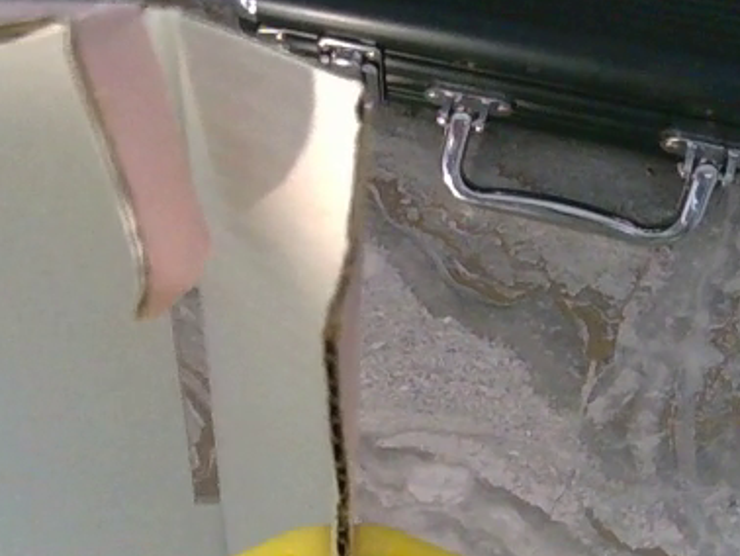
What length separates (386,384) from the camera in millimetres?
305

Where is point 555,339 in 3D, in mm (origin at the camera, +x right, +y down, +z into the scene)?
(73, 24, 307)

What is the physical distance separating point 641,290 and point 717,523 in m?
0.091

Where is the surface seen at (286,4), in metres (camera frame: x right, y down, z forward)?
(-0.032, -0.105, 0.294)

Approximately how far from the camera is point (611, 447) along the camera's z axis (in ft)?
0.959

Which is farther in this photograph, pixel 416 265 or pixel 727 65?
pixel 416 265

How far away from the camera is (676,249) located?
12.45 inches

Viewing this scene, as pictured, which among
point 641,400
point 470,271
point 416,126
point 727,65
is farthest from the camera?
point 416,126

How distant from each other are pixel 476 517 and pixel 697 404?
95mm

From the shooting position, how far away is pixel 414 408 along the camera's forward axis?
302 millimetres

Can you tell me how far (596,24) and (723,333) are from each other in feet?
0.422

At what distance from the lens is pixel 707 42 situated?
27.5 cm

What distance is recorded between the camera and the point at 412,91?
320mm

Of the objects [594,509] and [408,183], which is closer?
[594,509]

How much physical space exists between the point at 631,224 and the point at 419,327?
9.5 cm

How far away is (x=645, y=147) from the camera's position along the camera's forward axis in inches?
12.43

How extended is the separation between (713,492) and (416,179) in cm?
16.9

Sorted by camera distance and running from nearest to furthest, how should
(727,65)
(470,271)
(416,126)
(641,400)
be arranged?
(727,65) < (641,400) < (470,271) < (416,126)

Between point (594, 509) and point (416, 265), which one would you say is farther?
point (416, 265)

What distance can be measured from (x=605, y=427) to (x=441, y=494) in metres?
0.068

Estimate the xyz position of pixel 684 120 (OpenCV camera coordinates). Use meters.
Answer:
(0.116, -0.059, 0.289)

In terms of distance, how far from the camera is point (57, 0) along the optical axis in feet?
1.246

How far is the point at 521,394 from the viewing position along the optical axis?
0.301 metres
